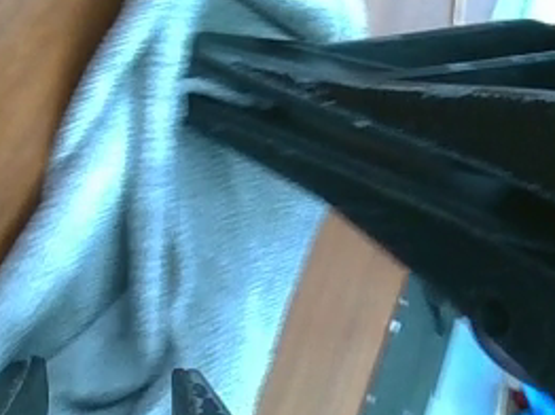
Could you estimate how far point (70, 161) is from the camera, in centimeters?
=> 15.6 cm or so.
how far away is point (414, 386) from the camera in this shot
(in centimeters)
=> Point (414, 386) sits about 48.1 cm away.
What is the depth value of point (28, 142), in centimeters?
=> That's 14.9 cm.
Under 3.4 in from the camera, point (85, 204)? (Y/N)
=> N
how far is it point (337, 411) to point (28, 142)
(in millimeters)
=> About 249 mm, straight-line.
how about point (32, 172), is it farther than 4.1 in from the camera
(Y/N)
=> Y
